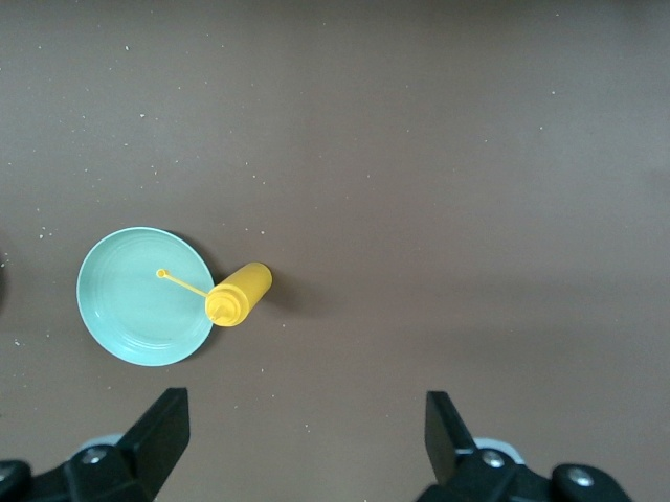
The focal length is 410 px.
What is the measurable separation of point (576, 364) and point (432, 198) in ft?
1.03

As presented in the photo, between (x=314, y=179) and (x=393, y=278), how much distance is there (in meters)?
0.17

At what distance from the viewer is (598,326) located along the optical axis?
22.03 inches

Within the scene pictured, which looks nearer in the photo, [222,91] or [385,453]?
[222,91]

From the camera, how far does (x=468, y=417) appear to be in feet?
1.93

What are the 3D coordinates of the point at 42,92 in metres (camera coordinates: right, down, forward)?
(-0.404, -0.219, 0.549)

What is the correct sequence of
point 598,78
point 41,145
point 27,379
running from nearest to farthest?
1. point 598,78
2. point 41,145
3. point 27,379

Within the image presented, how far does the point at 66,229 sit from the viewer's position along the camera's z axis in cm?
57.6

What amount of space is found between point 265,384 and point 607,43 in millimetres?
647

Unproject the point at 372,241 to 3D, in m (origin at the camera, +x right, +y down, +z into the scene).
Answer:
(0.047, -0.016, 0.556)

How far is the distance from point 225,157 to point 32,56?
292 mm

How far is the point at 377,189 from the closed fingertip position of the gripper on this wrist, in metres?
0.41

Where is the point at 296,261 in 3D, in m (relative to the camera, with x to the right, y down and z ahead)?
(-0.057, 0.013, 0.566)

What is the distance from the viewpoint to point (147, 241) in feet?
1.84

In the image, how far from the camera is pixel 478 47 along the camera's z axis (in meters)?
0.52

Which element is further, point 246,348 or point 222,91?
point 246,348

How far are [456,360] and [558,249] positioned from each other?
0.678 feet

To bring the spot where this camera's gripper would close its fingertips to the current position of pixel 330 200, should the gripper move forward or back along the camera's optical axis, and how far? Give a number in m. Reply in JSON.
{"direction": "forward", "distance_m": 0.387}

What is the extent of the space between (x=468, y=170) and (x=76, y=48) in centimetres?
54.9

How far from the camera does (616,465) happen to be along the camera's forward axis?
0.59m

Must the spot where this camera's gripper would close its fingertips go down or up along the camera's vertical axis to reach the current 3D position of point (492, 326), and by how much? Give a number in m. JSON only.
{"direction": "down", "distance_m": 0.044}

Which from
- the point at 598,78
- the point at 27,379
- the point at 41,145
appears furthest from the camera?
the point at 27,379

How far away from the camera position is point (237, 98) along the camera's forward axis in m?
0.54

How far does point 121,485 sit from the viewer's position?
0.303ft

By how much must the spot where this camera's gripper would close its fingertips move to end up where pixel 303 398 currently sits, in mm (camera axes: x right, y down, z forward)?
(-40, 156, 432)

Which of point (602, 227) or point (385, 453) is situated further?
point (385, 453)

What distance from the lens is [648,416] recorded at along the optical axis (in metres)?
0.57
